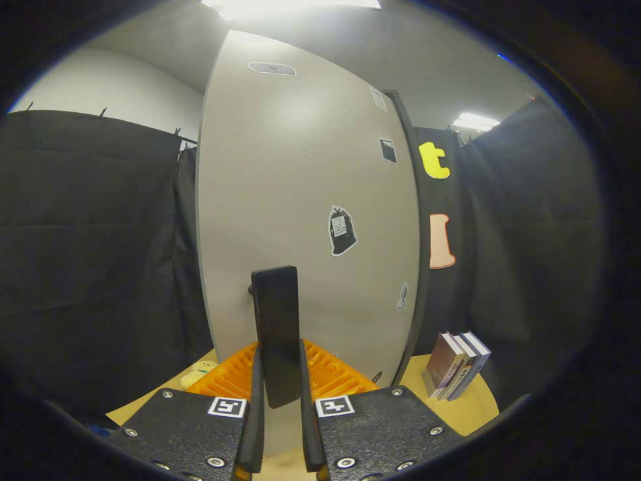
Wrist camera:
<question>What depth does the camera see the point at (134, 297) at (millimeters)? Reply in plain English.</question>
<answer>From where the picture was taken, the point at (134, 297) is about 729 mm away.</answer>
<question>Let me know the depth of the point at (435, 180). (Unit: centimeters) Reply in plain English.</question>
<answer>The z-distance from the camera to the point at (435, 180) is 110 cm.</answer>
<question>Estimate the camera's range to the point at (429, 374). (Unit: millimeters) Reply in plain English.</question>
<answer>Looking through the camera, the point at (429, 374) is about 494 mm away.</answer>
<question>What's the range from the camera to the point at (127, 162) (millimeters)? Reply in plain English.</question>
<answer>The z-distance from the camera to the point at (127, 162) is 742 mm.</answer>
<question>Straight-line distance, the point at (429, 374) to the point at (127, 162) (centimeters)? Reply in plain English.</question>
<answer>A string stretched from the point at (429, 374) to the point at (127, 162) would measure 168 cm.</answer>
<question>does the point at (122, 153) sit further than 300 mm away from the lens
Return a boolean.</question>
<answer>true</answer>
